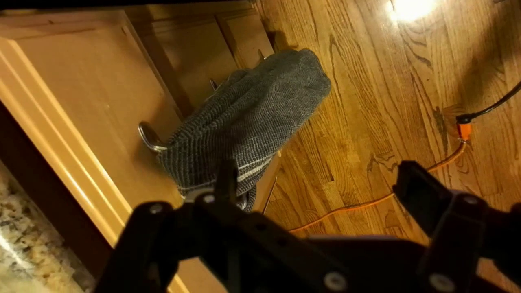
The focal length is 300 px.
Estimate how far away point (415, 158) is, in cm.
101.7
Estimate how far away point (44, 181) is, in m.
0.198
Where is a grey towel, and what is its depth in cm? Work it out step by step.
Pixel: (248, 118)
Edges: (208, 97), (281, 146)
Size in pixels = sqrt((281 - 208)^2 + (146 - 97)^2) = 88 px
Real size ≈ 10.0 cm
Depth = focal length * real size / size in pixels = 300 * 10.0 / 88 = 34.1 cm
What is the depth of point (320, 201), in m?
1.182
